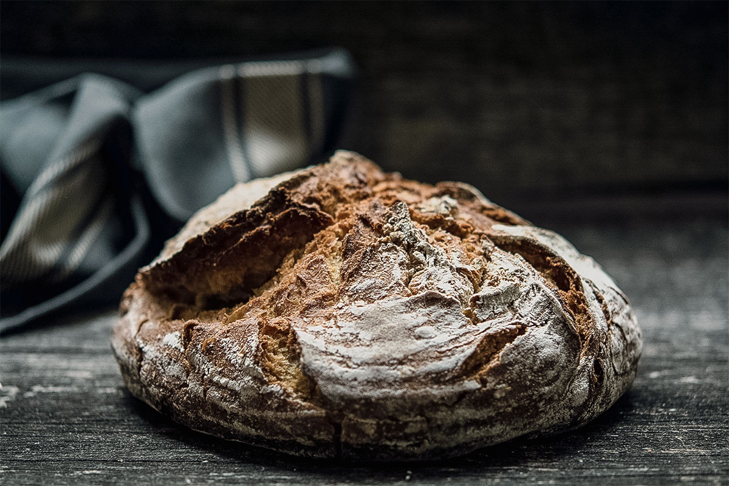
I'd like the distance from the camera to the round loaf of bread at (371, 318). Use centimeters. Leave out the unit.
42.2
